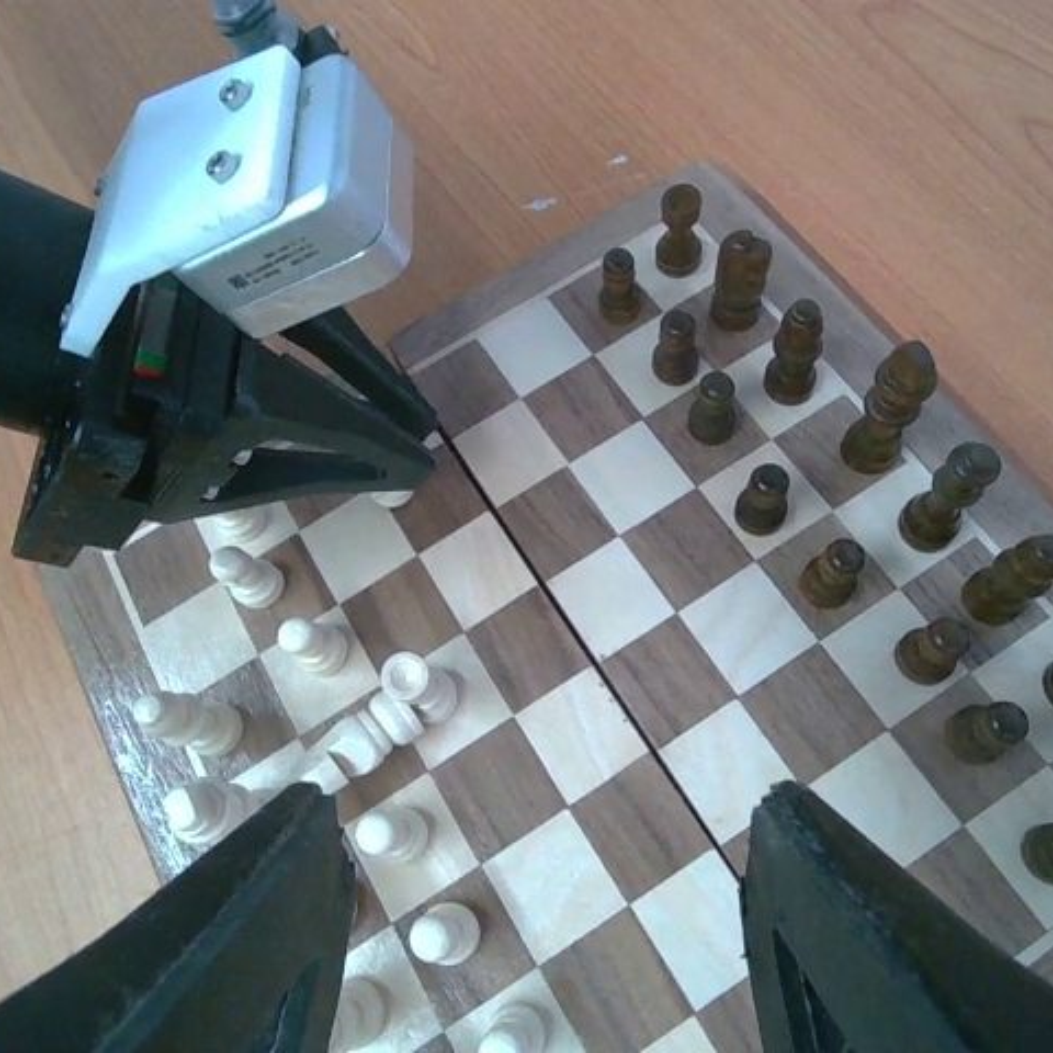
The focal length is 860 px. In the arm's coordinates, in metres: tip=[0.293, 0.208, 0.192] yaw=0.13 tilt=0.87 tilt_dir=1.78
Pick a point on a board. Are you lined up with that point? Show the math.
Board: at (648, 667)
Where the gripper would land if lowered straight down: (600, 872)
Error right in the picture ≈ 0.016 m
Error up in the picture ≈ 0.057 m
Picture right, in the arm's axes = (cos(yaw), sin(yaw)) = (cos(0.13), sin(0.13)) = (0.992, 0.130)
Picture up, in the arm's axes = (-sin(yaw), cos(yaw)) = (-0.130, 0.992)
Move = error right × picture right + error up × picture up = 0.016 × (0.992, 0.130) + 0.057 × (-0.130, 0.992) = (0.008, 0.059) m
Target = tip + move = (0.293, 0.208) + (0.008, 0.059) = (0.301, 0.267) m
Distance to move = √(0.008² + 0.059²) = 0.060 m
Lined up (within 0.02 m)? 0.060 ≥ 0.02, so no
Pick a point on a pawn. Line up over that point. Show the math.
Pawn: at (253, 580)
Where the gripper would land if lowered straight down: (600, 872)
Error right in the picture ≈ -0.106 m
Error up in the picture ≈ 0.083 m
Picture right, in the arm's axes = (cos(yaw), sin(yaw)) = (cos(0.13), sin(0.13)) = (0.992, 0.130)
Picture up, in the arm's axes = (-sin(yaw), cos(yaw)) = (-0.130, 0.992)
Move = error right × picture right + error up × picture up = -0.106 × (0.992, 0.130) + 0.083 × (-0.130, 0.992) = (-0.116, 0.069) m
Target = tip + move = (0.293, 0.208) + (-0.116, 0.069) = (0.177, 0.277) m
Distance to move = √((-0.116)² + 0.069²) = 0.135 m
Already lined up (within 0.02 m)? 0.135 ≥ 0.02, so no
